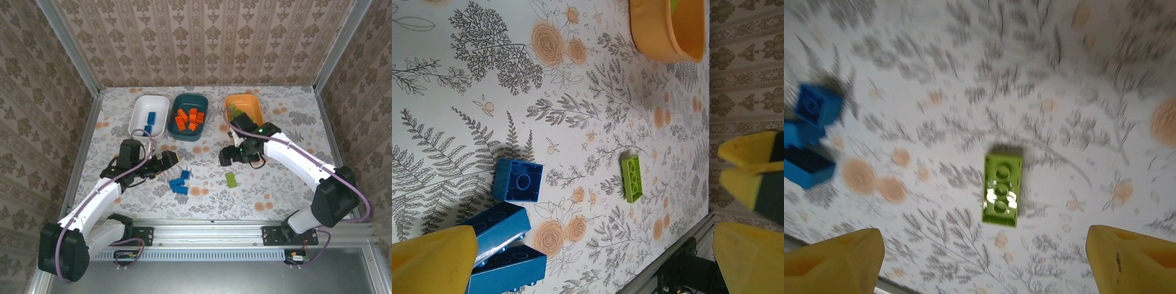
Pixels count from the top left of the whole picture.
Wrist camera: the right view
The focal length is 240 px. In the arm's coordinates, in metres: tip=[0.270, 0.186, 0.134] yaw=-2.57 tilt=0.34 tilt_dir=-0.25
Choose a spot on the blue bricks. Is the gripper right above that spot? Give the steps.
Blue bricks: pixel (805, 163)
Going straight down, the gripper lands at: (1014, 164)
Offset right in the picture ≈ -0.206 m
Offset up in the picture ≈ -0.006 m
Picture right, in the arm's axes = (cos(yaw), sin(yaw)) = (cos(-2.57), sin(-2.57)) = (-0.841, -0.541)
Picture up, in the arm's axes = (-sin(yaw), cos(yaw)) = (0.541, -0.841)
Move = offset right × picture right + offset up × picture up = -0.206 × (-0.841, -0.541) + (-0.006) × (0.541, -0.841) = (0.170, 0.116) m
Goal = tip + move = (0.270, 0.186) + (0.170, 0.116) = (0.440, 0.302) m
Distance to move = √(0.170² + 0.116²) = 0.206 m
Lined up (within 0.02 m)? 0.206 ≥ 0.02, so no
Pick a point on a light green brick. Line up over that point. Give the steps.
Light green brick: pixel (1002, 191)
Going straight down, the gripper lands at: (1014, 164)
Offset right in the picture ≈ -0.010 m
Offset up in the picture ≈ -0.025 m
Picture right, in the arm's axes = (cos(yaw), sin(yaw)) = (cos(-2.57), sin(-2.57)) = (-0.841, -0.541)
Picture up, in the arm's axes = (-sin(yaw), cos(yaw)) = (0.541, -0.841)
Move = offset right × picture right + offset up × picture up = -0.010 × (-0.841, -0.541) + (-0.025) × (0.541, -0.841) = (-0.005, 0.026) m
Goal = tip + move = (0.270, 0.186) + (-0.005, 0.026) = (0.265, 0.212) m
Distance to move = √((-0.005)² + 0.026²) = 0.026 m
Lined up before moving (within 0.02 m)? 0.026 ≥ 0.02, so no
